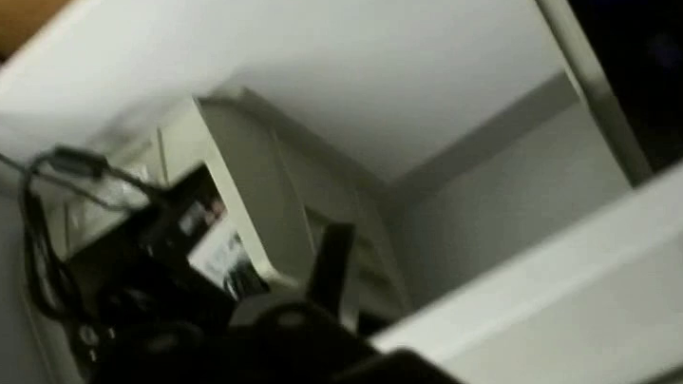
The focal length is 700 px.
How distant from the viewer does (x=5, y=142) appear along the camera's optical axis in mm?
547

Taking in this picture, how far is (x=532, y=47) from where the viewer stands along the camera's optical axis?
58.5 cm

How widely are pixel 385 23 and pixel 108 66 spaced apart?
0.199 m

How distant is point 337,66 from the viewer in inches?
21.91

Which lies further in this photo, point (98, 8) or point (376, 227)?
point (376, 227)

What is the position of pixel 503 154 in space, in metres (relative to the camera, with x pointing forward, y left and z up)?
(0.700, -0.166, 0.039)

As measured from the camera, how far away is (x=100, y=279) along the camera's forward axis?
22.68 inches

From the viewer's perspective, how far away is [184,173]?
497mm

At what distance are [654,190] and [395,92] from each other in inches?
15.45

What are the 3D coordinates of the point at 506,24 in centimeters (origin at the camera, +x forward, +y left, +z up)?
(55.7, -13.4, 13.6)

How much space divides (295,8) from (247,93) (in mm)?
89

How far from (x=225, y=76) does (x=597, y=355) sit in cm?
35.6

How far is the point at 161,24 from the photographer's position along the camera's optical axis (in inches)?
19.34

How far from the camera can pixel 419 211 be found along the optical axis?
0.735 metres

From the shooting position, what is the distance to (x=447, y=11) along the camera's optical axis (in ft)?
1.748

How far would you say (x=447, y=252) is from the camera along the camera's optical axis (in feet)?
2.287

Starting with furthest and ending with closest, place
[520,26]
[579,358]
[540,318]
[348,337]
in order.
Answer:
[520,26] > [579,358] > [540,318] > [348,337]

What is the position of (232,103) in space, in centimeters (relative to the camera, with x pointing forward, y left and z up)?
(56.6, 8.5, 7.0)

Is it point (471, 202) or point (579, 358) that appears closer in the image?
point (579, 358)

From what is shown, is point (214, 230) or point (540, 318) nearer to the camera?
point (540, 318)

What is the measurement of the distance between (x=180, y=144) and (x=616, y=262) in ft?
1.169

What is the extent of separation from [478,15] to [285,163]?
0.644ft

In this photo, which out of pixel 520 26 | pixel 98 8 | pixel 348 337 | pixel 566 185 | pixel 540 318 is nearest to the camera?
pixel 348 337
